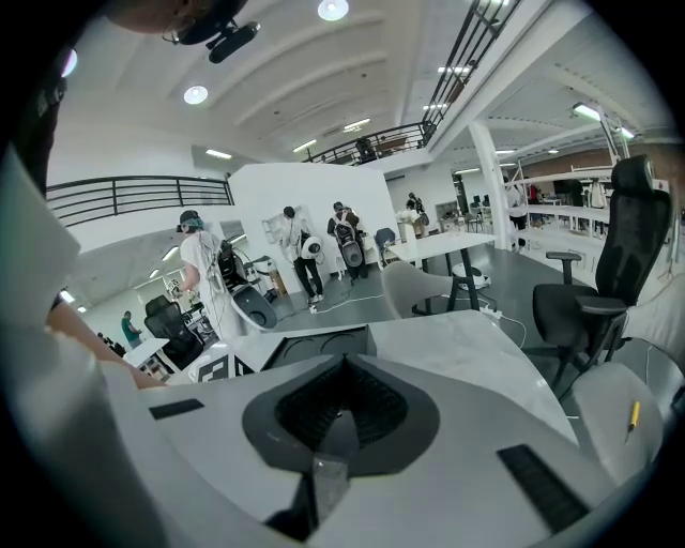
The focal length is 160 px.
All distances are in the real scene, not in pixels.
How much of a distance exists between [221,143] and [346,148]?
3.96 m

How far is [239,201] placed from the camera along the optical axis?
11.388ft

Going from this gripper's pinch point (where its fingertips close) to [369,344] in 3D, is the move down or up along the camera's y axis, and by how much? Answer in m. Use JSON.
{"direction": "down", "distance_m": 0.107}

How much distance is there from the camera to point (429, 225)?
4981 millimetres

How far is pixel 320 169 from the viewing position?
10.192 feet

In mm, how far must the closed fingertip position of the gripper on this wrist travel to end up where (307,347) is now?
317

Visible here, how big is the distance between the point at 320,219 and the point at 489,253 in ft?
11.33

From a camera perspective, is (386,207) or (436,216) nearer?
(386,207)

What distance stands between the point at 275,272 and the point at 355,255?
2.08m

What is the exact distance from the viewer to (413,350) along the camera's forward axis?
34.4 centimetres

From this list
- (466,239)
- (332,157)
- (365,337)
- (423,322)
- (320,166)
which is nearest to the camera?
(365,337)

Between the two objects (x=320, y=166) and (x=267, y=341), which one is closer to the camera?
(x=267, y=341)

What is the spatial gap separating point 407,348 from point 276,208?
389.1 centimetres

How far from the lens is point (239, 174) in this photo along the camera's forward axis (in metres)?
3.27

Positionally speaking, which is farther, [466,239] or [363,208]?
[363,208]

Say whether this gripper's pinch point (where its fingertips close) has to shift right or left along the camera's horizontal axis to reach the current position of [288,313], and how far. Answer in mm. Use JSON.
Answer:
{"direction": "left", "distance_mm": 1032}

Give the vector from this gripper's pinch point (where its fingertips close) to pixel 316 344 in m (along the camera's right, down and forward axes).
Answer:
(-0.066, 0.127, 0.276)

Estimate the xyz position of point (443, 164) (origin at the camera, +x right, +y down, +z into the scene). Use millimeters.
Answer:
(3247, -3591, 4246)

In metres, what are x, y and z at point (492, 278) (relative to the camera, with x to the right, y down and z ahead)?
(1.957, 0.082, 1.697)

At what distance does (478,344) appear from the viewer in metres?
0.28

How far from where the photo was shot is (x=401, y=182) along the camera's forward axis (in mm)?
4711

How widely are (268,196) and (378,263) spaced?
296.7 centimetres

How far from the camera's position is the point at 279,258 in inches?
145.99

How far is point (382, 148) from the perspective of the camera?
13.452ft

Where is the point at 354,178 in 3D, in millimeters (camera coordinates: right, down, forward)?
(198, -2001, 3118)

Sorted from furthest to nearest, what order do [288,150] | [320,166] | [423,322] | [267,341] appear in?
[288,150] > [320,166] > [267,341] > [423,322]

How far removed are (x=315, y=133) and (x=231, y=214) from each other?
496.6cm
